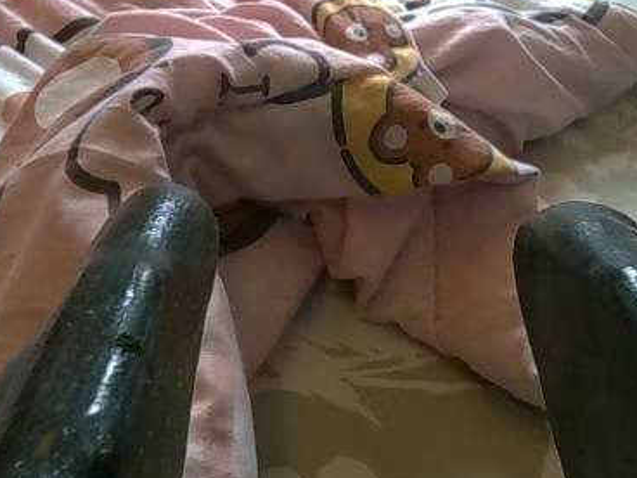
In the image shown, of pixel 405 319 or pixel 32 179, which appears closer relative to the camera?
pixel 32 179

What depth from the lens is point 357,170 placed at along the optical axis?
9.69 inches

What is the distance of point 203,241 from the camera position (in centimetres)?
9.5

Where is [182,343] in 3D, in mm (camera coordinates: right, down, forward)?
(-16, 12, 82)

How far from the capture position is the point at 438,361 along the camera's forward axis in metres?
0.270

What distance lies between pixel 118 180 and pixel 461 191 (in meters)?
0.129

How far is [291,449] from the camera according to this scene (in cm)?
24.4

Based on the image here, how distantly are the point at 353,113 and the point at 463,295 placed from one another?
0.264 ft

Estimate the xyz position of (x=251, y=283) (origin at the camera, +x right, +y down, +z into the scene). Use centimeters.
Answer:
(-2.4, 1.6, 25.4)

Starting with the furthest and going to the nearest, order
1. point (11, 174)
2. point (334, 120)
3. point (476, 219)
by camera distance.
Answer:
point (476, 219), point (334, 120), point (11, 174)

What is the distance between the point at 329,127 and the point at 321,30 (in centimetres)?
12.2

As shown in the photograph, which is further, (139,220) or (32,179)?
(32,179)

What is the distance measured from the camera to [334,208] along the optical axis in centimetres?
26.5

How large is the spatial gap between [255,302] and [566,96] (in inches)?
9.40

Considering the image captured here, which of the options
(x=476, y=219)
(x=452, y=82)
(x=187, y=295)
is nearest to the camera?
(x=187, y=295)

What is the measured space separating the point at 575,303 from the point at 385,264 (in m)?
0.182

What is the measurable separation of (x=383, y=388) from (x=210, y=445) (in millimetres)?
98

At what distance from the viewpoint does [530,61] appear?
36.1cm

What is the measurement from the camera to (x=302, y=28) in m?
0.341

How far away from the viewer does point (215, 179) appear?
0.240m

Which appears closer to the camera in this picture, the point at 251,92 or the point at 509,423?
the point at 251,92

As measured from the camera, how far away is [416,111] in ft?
0.793

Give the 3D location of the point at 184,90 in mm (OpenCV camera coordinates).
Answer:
(-42, -46, 213)
